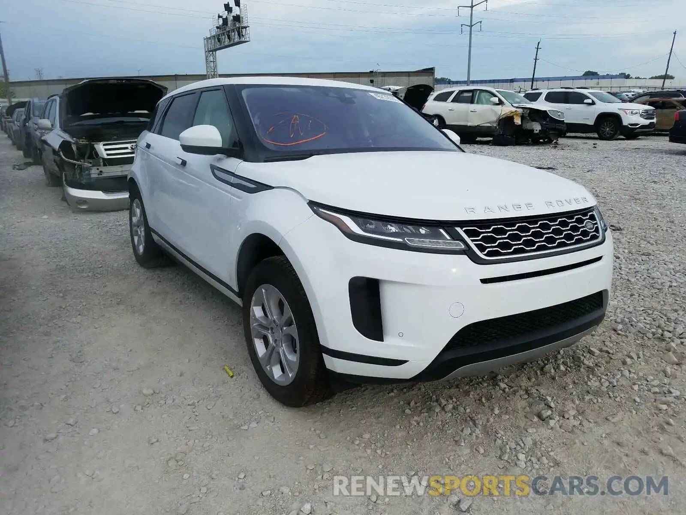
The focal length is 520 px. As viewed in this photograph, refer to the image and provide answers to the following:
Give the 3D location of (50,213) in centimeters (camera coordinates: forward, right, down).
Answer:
(777, -436, -66)

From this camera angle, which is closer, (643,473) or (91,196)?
(643,473)

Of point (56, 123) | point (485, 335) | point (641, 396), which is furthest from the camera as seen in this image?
point (56, 123)

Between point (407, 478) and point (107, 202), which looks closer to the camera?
point (407, 478)

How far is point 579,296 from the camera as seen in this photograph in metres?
2.40

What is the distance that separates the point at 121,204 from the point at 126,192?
0.19 meters

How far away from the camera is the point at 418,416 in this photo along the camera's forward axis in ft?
8.89

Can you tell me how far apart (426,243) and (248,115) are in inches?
63.0

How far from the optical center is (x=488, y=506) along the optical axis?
84.2 inches

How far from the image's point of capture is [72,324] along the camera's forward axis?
3.81 meters

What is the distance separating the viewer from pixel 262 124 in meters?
3.15

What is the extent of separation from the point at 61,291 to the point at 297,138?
2.70 m

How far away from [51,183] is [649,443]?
1036cm

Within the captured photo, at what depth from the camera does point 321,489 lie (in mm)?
2236

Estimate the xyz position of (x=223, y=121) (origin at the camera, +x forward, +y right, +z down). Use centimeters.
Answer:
(336, -77, -87)

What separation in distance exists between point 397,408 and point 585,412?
0.97 meters

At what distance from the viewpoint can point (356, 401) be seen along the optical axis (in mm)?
2857

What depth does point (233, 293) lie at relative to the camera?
3.16 m

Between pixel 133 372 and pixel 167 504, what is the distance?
3.96 feet

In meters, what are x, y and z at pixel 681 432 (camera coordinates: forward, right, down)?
(2.52, 1.64, 0.85)

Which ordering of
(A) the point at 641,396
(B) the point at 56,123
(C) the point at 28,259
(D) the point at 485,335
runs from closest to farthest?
(D) the point at 485,335 < (A) the point at 641,396 < (C) the point at 28,259 < (B) the point at 56,123

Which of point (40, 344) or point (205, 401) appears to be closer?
point (205, 401)

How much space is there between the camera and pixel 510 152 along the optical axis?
544 inches
